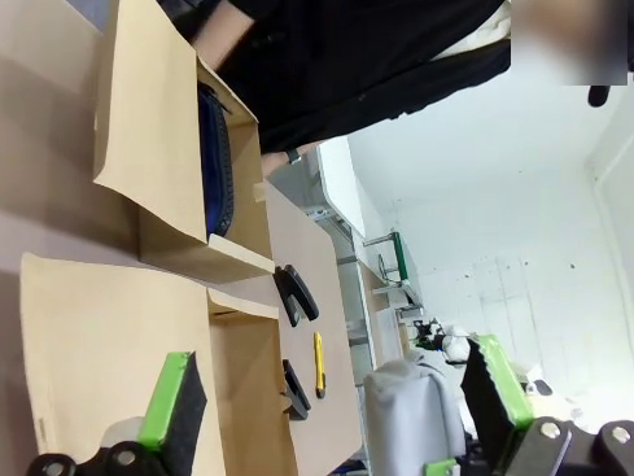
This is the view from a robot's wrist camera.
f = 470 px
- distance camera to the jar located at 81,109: not in this picture
